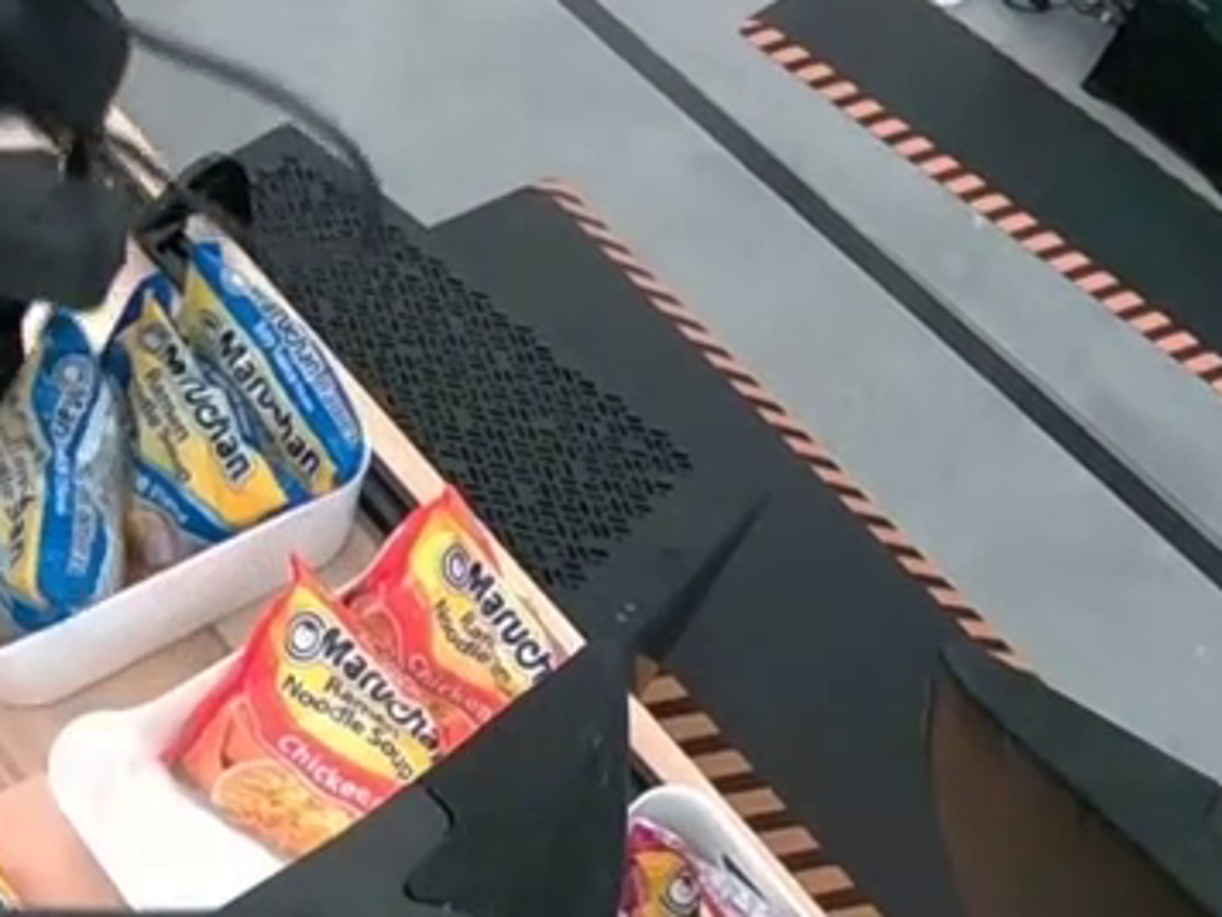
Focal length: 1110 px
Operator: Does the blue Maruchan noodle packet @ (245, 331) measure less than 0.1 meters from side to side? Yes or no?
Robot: yes
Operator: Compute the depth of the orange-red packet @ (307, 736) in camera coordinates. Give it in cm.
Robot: around 46.1 centimeters
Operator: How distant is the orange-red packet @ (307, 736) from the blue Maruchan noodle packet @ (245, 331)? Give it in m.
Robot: around 0.188 meters
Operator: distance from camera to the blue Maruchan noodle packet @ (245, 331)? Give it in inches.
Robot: around 20.0 inches
